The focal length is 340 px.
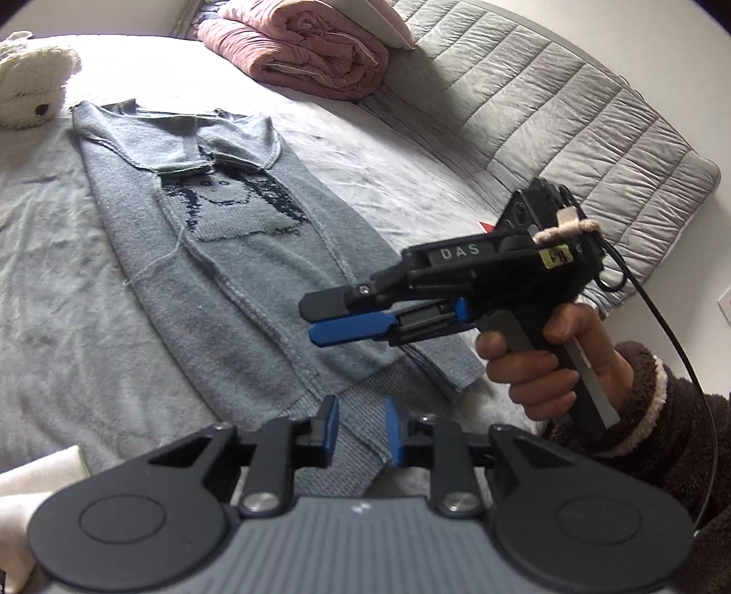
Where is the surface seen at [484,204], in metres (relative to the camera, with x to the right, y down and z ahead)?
(0.334, -0.314, 0.835)

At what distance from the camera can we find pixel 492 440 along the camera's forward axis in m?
0.09

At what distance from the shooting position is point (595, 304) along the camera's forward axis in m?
0.73

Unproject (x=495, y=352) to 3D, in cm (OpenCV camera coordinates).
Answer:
(8.9, 2.0, 21.4)

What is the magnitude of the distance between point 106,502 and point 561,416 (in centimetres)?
24.5

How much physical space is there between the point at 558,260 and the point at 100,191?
36.1 cm

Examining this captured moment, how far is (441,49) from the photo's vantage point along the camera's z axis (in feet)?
2.95

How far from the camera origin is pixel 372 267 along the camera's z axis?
34.1cm

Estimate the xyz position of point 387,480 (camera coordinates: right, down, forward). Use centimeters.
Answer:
(1.7, 10.1, 19.9)

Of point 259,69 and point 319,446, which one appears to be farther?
point 259,69

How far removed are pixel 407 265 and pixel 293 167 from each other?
32.4 cm

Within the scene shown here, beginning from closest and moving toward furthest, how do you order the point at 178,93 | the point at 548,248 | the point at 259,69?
1. the point at 548,248
2. the point at 178,93
3. the point at 259,69

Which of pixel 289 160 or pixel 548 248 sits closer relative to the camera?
pixel 548 248

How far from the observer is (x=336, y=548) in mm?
46

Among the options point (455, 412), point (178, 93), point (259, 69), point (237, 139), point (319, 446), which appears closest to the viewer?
point (319, 446)

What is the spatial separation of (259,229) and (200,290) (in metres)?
0.10

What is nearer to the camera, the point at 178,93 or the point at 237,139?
the point at 237,139

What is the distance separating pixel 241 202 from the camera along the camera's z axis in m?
0.31

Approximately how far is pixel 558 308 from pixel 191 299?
24.6 centimetres

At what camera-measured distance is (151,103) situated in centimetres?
38.9

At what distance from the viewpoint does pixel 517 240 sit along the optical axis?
171mm

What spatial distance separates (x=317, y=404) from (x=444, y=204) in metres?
0.58

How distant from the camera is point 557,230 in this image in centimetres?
18.7
